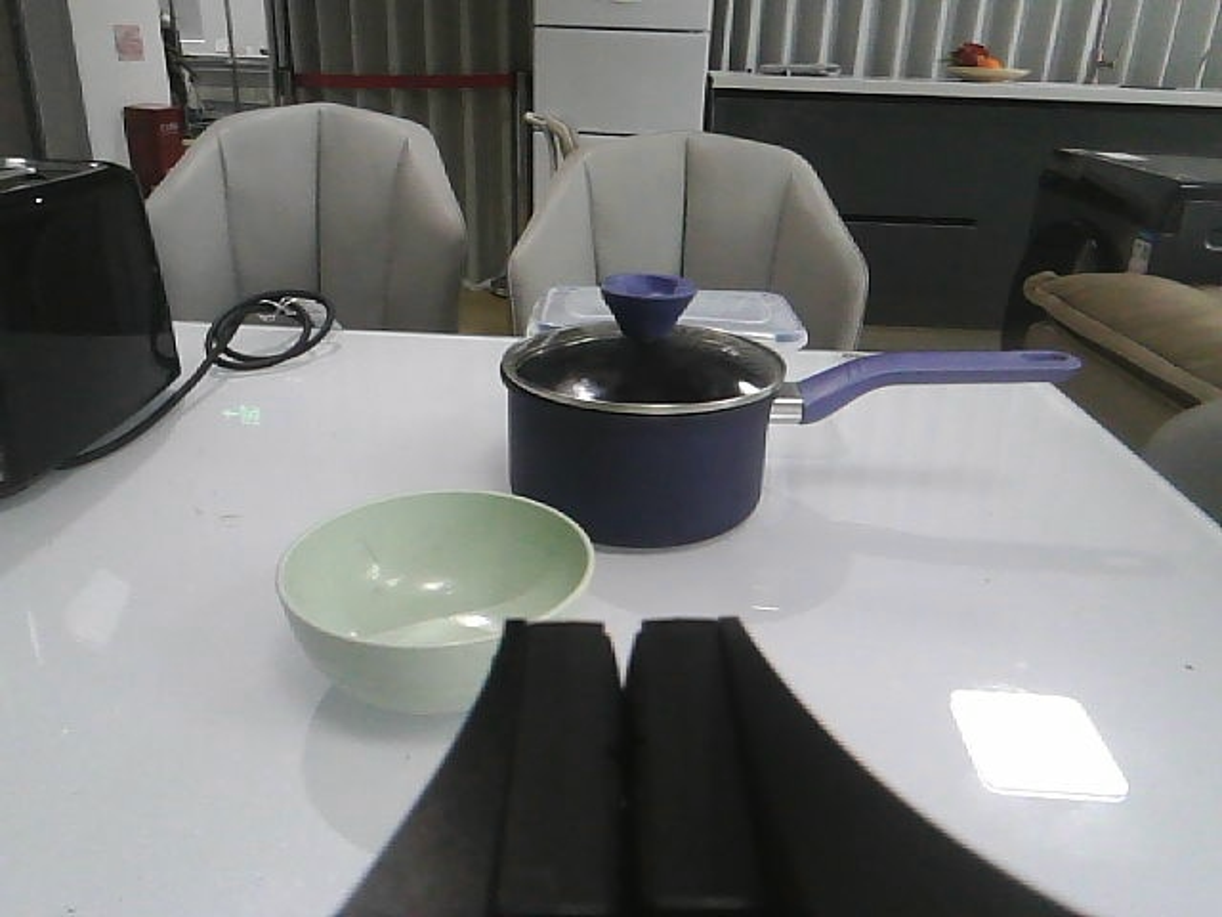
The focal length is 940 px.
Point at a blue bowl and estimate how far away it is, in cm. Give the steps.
Position in the image: (646, 304)
Endpoints: (608, 307), (686, 307)
Size in the image = 686 - 608 = 78 px
True size ≈ 4.6 cm
Distance from the camera = focal length · true size / size in the image = 940 · 4.6 / 78 = 55.4 cm
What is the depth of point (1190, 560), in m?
0.560
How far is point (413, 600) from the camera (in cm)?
48.4
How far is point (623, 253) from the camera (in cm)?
137.5
